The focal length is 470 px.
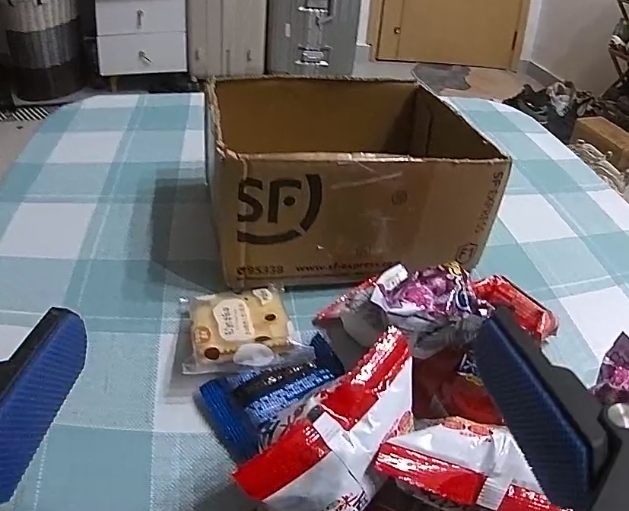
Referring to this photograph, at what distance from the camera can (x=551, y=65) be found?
2860mm

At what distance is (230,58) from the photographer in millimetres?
1934

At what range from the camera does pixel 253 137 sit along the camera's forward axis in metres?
0.475

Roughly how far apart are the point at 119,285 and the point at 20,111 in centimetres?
189.1

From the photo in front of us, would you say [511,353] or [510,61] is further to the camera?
[510,61]

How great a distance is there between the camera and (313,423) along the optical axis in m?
0.192

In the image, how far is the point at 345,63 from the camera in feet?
6.634

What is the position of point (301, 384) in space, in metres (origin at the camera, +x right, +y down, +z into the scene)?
(-0.007, 0.080, 0.283)

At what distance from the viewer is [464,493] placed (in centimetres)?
20.1

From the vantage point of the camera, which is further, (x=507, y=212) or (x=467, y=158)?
(x=507, y=212)

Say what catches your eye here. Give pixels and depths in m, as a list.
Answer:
- cardboard box (354, 188): 0.335 m
- worktop (80, 234): 0.410 m

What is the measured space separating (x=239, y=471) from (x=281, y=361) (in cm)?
11.8

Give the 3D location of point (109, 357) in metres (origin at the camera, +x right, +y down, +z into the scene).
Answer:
(-0.143, 0.077, 0.310)

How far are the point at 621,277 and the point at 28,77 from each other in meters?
2.262

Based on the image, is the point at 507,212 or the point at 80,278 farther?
the point at 507,212

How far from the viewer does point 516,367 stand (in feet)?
0.304

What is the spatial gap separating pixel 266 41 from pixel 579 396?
2.118 metres

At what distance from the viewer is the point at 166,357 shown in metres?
0.318
